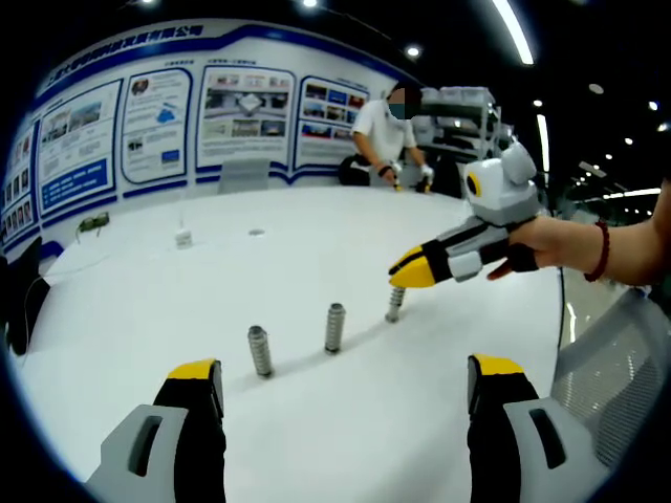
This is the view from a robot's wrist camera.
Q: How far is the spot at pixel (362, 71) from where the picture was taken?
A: 208.3 centimetres
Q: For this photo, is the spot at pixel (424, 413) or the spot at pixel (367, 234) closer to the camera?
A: The spot at pixel (424, 413)
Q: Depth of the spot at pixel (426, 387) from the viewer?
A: 17.4 centimetres
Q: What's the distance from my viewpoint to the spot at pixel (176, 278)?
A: 28.8 centimetres
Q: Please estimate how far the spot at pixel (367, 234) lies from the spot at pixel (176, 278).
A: 43.1 centimetres
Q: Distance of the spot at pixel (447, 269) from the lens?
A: 19.8 centimetres
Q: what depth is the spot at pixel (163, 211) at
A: 63.4 centimetres
